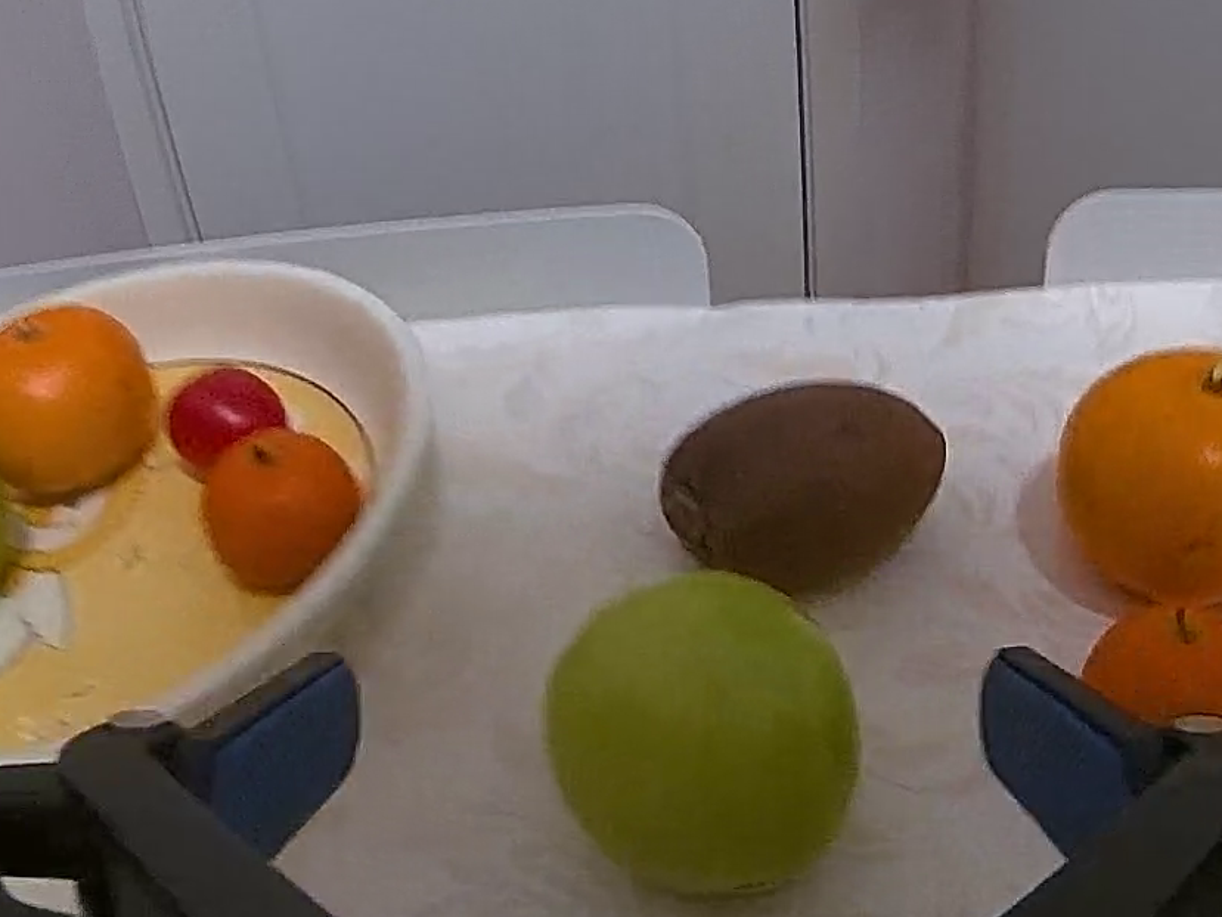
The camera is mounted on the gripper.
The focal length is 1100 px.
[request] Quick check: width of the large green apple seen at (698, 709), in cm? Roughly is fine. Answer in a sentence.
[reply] The real-world width of the large green apple seen at (698, 709) is close to 5 cm.
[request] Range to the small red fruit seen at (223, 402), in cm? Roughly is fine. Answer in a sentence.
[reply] The range from the camera to the small red fruit seen at (223, 402) is 28 cm.
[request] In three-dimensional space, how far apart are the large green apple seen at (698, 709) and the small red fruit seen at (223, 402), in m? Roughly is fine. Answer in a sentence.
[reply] The 3D distance between the large green apple seen at (698, 709) and the small red fruit seen at (223, 402) comes to 0.17 m.
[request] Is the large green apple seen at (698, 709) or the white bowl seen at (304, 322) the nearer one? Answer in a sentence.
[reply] Between the large green apple seen at (698, 709) and the white bowl seen at (304, 322), the lens is nearest to the large green apple.
